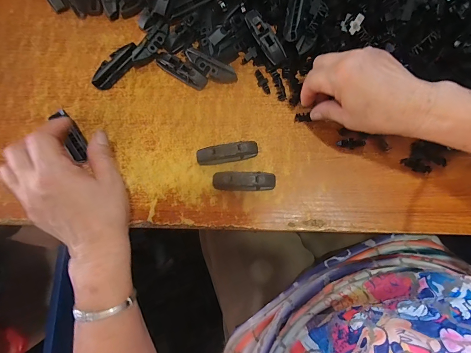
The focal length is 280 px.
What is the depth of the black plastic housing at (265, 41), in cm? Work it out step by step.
Edges: (249, 11), (282, 64)
Actual span ≈ 7.7 cm
Span in pixels = √((282 - 249)² + (64 - 11)²) = 62 px
Distance = focal length · actual span / span in pixels = 280 · 7.7 / 62 = 34.8 cm
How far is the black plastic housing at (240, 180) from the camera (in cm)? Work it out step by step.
Edges: (212, 180), (276, 182)
Actual span ≈ 7.5 cm
Span in pixels = √((276 - 212)² + (182 - 180)²) = 64 px
Distance = focal length · actual span / span in pixels = 280 · 7.5 / 64 = 32.8 cm
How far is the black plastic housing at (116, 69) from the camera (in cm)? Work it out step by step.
Edges: (136, 45), (94, 87)
Actual span ≈ 7.5 cm
Span in pixels = √((136 - 94)² + (87 - 45)²) = 59 px
Distance = focal length · actual span / span in pixels = 280 · 7.5 / 59 = 35.6 cm
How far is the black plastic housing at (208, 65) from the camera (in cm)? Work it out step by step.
Edges: (184, 53), (237, 79)
Actual span ≈ 7.6 cm
Span in pixels = √((237 - 184)² + (79 - 53)²) = 59 px
Distance = focal length · actual span / span in pixels = 280 · 7.6 / 59 = 36.1 cm
